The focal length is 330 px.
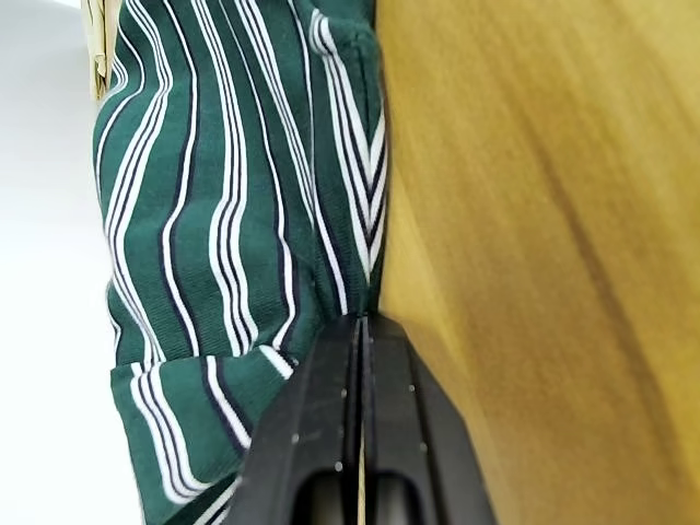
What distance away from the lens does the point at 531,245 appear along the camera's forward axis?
6.8 centimetres

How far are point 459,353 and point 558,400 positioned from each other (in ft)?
0.075

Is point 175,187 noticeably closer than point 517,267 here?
No

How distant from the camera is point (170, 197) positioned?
11.4cm

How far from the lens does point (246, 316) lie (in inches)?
3.86

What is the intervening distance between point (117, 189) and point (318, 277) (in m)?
0.085

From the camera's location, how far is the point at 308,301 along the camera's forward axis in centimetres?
9.5

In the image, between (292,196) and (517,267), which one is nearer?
(517,267)

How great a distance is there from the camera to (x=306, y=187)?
0.099 meters

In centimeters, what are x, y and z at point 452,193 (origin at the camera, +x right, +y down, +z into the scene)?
(2.4, -2.2, 8.0)

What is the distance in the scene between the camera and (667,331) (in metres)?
0.054

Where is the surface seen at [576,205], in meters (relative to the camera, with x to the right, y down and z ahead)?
(0.041, -0.015, 0.061)

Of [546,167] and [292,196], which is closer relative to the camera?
[546,167]

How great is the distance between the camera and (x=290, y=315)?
95mm

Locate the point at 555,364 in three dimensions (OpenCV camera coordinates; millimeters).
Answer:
(42, 17, 69)

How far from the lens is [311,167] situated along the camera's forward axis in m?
0.095

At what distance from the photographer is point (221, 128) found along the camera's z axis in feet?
0.379

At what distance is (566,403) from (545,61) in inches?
2.61

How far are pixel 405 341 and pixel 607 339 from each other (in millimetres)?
40

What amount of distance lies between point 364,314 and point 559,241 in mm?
49

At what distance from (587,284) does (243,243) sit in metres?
0.087
